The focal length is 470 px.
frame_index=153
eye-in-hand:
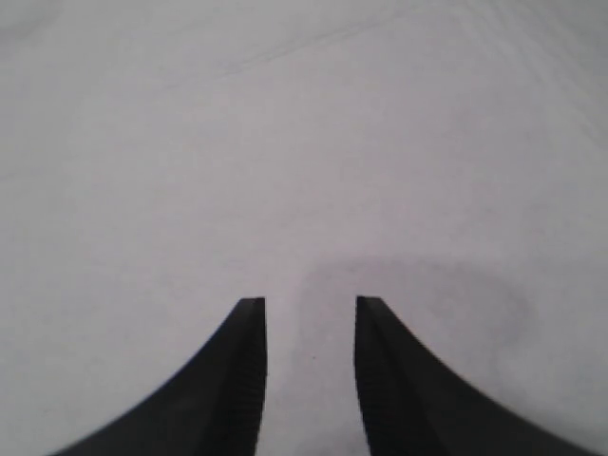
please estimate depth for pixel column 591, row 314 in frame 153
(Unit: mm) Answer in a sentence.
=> Looking through the camera, pixel column 591, row 314 in frame 153 is about 171 mm away.
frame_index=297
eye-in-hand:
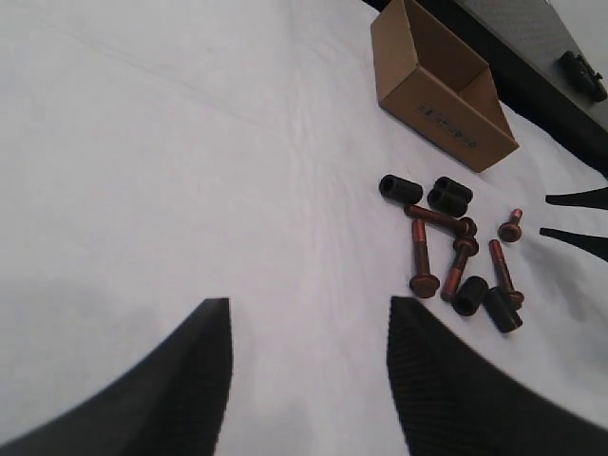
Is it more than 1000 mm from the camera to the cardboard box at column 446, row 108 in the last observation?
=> no
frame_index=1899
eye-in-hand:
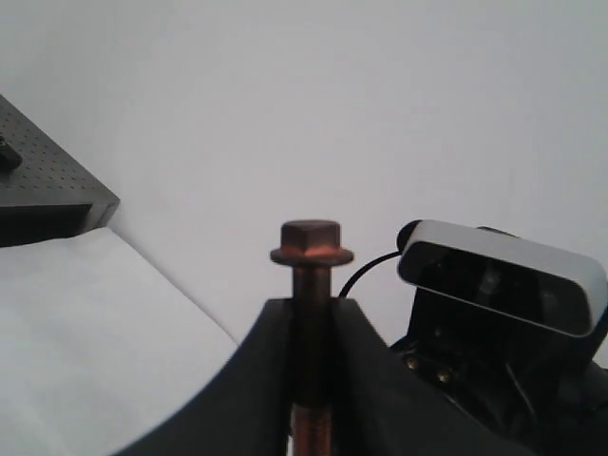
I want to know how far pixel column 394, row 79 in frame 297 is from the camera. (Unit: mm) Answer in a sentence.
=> Pixel column 394, row 79 in frame 297 has a depth from the camera of 441 mm.
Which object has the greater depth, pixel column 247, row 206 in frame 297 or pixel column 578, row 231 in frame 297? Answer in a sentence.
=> Of the pair pixel column 247, row 206 in frame 297 and pixel column 578, row 231 in frame 297, the one farther out is pixel column 578, row 231 in frame 297.
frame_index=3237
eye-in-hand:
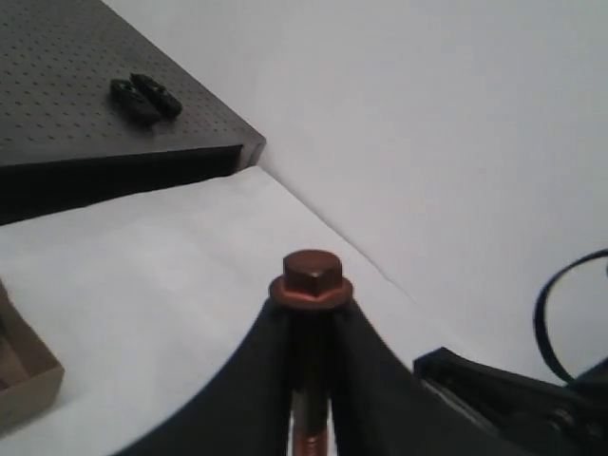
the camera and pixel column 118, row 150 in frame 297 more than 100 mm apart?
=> yes
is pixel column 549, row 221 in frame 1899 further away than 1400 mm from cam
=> no
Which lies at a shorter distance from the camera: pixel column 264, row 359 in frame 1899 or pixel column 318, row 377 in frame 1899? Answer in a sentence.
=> In the depth comparison of pixel column 264, row 359 in frame 1899 and pixel column 318, row 377 in frame 1899, the closer one is pixel column 264, row 359 in frame 1899.
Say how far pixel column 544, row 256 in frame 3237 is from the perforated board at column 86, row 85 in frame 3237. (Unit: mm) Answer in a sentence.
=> The segment joining pixel column 544, row 256 in frame 3237 and the perforated board at column 86, row 85 in frame 3237 has a length of 707 mm.
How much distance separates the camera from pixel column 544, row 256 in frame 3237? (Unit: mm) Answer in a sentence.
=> Pixel column 544, row 256 in frame 3237 has a depth from the camera of 644 mm.
